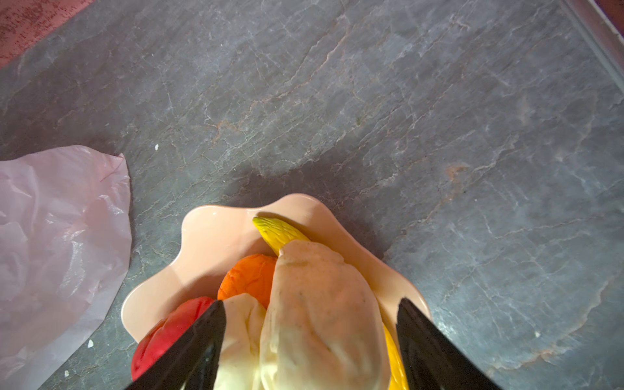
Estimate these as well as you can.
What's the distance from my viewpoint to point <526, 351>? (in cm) approx. 17.3 centimeters
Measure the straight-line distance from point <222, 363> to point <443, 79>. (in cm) approx. 27.4 centimeters
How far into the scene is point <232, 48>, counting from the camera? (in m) approx. 0.277 meters
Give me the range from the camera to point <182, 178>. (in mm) approx. 269 millimeters
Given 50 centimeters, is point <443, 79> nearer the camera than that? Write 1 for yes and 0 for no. 1
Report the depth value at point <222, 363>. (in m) approx. 0.111 meters
